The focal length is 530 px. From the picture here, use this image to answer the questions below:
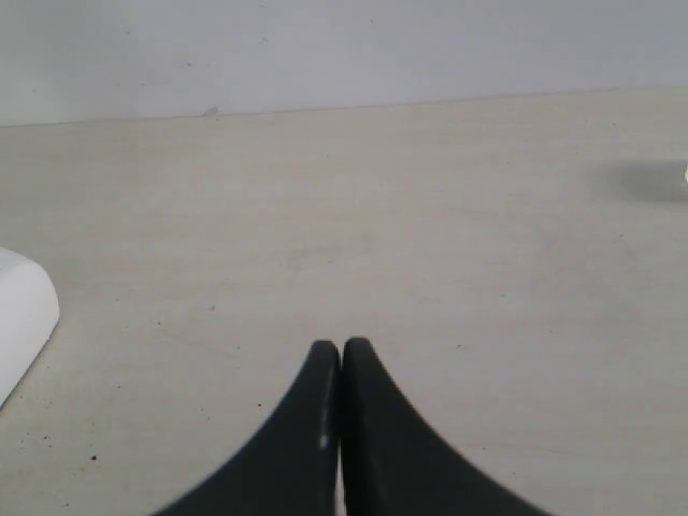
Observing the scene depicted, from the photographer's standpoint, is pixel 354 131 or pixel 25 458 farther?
pixel 354 131

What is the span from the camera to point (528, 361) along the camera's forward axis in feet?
1.064

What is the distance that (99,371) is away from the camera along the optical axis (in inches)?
13.84

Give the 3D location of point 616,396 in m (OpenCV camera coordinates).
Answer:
(0.153, 0.090, 0.299)

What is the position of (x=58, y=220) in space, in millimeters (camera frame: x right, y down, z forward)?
(-274, -14, 516)

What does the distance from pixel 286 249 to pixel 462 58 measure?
34.3 cm

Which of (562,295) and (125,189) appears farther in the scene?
(125,189)

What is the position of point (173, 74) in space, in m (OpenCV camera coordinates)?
(-0.214, -0.204, 0.675)

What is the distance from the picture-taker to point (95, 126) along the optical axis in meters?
0.717

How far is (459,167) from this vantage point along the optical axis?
53.2 cm

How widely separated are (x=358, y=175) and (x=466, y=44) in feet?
0.718

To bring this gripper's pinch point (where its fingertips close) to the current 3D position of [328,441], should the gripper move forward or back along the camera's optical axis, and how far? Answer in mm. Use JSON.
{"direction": "back", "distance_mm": 42}

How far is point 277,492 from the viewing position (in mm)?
63

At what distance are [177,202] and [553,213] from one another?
0.350 m

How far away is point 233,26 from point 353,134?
0.628 feet

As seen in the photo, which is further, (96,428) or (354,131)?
(354,131)

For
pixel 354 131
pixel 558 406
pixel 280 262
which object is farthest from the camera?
pixel 354 131

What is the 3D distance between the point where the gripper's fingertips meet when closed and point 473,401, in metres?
0.209

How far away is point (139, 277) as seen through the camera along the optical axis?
0.431m

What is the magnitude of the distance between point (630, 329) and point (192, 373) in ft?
0.917

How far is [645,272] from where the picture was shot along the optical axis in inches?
15.02

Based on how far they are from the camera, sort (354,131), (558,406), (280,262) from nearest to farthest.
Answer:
(558,406)
(280,262)
(354,131)

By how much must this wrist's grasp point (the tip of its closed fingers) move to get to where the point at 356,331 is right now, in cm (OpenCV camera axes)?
(1.0, 3.3, 23.8)

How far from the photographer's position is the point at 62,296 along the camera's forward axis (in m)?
0.420

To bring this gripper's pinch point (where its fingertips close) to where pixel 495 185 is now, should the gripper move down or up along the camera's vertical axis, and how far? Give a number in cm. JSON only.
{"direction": "up", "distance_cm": 7.9}

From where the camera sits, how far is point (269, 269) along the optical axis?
42.5 centimetres

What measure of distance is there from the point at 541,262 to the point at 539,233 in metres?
0.038
